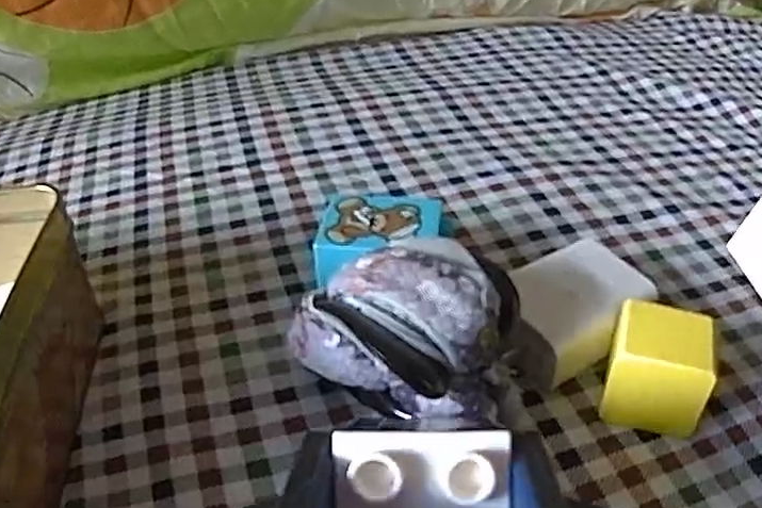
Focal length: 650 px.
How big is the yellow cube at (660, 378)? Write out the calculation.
Real size ≈ 3.6 cm
Edge pixels: (650, 431), (674, 308)
Apparent size = √((674 − 650)² + (431 − 308)²) = 125 px
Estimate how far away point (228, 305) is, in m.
0.223
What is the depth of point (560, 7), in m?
0.451
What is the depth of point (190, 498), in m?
0.161
